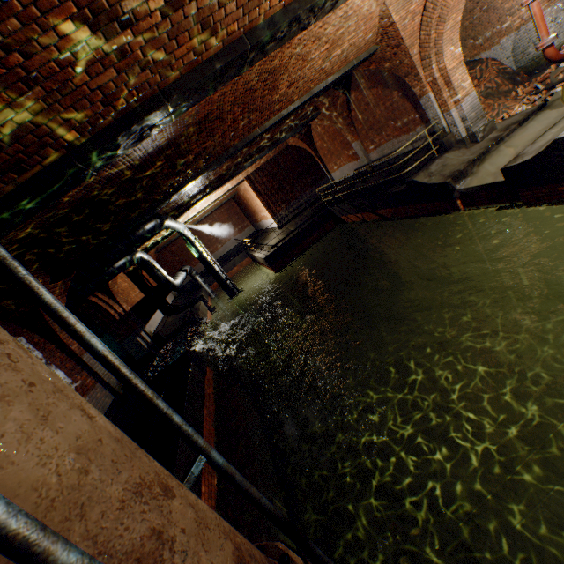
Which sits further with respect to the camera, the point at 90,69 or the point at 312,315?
the point at 312,315

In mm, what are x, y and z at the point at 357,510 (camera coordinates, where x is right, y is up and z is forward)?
(1980, -6009, 7410)

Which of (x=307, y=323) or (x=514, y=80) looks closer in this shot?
(x=514, y=80)

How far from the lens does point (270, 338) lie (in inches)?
771

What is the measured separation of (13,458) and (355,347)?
13548mm

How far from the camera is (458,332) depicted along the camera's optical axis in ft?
33.3

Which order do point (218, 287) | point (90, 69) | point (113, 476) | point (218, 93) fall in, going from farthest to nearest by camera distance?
1. point (218, 287)
2. point (218, 93)
3. point (90, 69)
4. point (113, 476)

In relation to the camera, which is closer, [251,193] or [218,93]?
[218,93]

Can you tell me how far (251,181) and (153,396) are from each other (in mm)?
17718

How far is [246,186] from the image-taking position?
1889 cm

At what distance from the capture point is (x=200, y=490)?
16.7 feet

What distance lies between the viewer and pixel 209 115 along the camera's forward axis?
19.7ft

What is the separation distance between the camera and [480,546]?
5695 millimetres

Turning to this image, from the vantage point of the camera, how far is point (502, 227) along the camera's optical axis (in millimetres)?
8367

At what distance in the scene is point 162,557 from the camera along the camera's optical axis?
52.2 inches

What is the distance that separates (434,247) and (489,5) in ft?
30.9

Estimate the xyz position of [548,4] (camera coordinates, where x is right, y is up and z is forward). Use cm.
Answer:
(959, 997, 1015)

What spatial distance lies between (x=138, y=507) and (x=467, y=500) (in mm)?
8006

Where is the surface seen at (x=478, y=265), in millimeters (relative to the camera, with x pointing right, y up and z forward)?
(6924, 573, 9914)

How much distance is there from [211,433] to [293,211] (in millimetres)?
14897

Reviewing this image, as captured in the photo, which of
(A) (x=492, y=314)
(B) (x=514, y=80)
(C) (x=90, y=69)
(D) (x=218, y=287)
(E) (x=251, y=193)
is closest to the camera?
(C) (x=90, y=69)

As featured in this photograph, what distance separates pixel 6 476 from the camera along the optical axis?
1.05 meters

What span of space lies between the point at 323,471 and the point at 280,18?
10.7 metres
